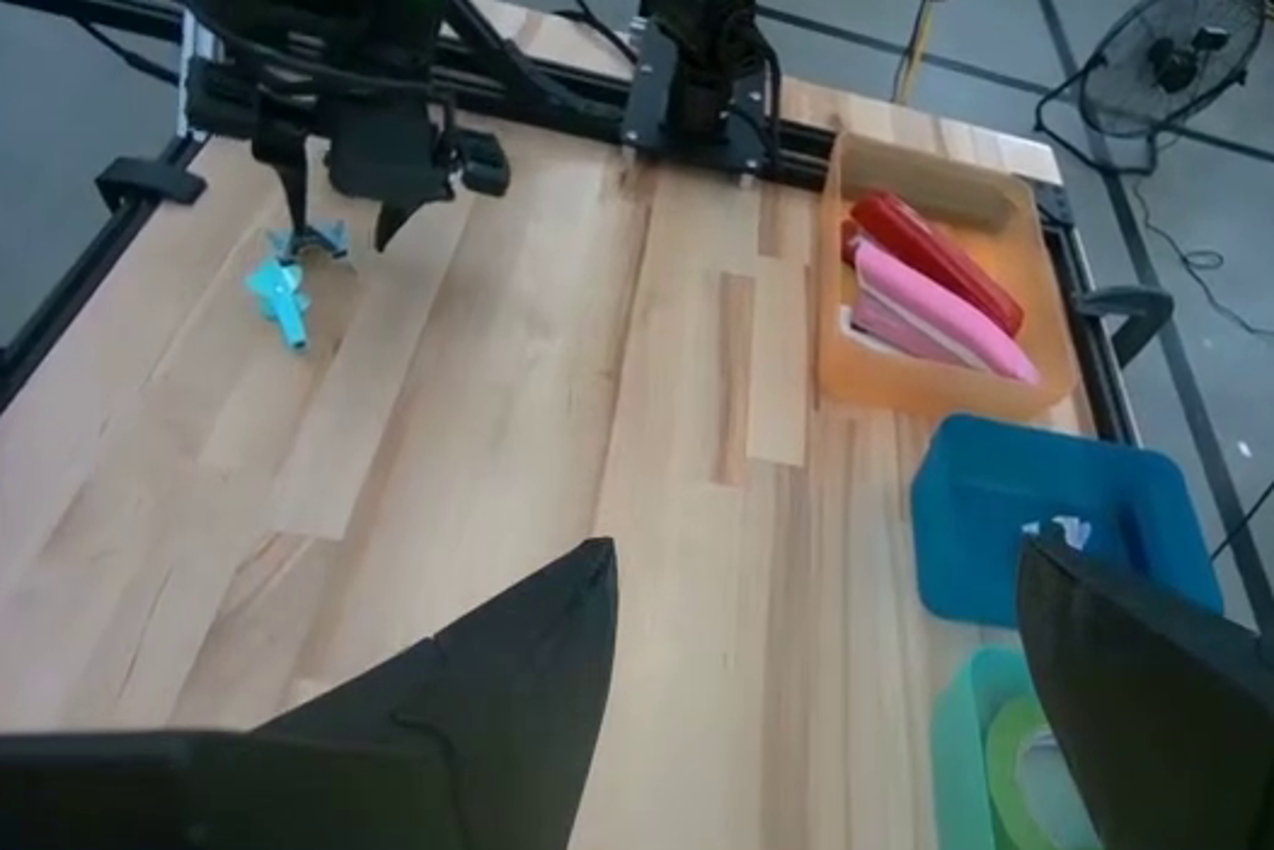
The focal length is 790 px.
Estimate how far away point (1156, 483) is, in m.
0.560
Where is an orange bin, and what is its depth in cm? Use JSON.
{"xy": [970, 199], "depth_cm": 72.5}
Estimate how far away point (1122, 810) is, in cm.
8.2
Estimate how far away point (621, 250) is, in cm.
63.0
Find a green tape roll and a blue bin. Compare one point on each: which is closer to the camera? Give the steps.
Green tape roll: pixel (1018, 730), depth ≈ 45.1 cm
Blue bin: pixel (1008, 478), depth ≈ 57.0 cm
Comparison: 45.1 < 57.0
Answer: green tape roll
